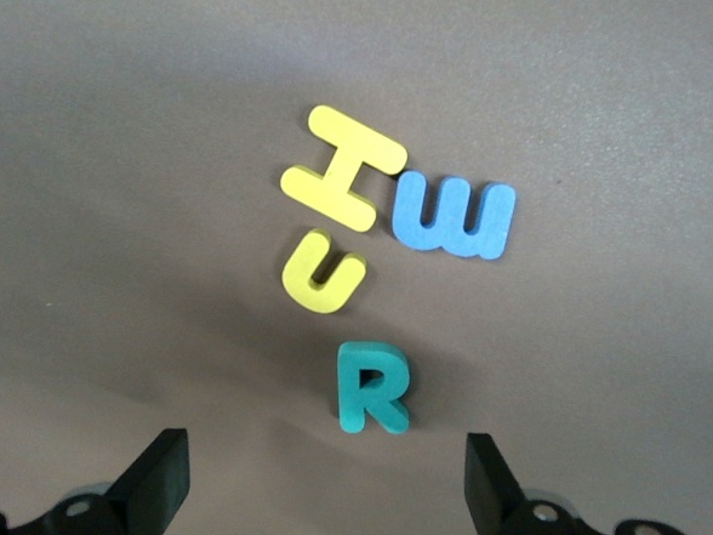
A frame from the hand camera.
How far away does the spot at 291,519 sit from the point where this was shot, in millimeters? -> 193 mm
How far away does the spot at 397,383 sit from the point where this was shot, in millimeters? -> 163 mm
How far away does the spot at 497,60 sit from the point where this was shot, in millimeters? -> 139 mm
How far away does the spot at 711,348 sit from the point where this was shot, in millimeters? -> 160 mm
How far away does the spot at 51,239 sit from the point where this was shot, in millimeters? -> 164 mm
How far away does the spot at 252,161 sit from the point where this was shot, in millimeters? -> 152 mm
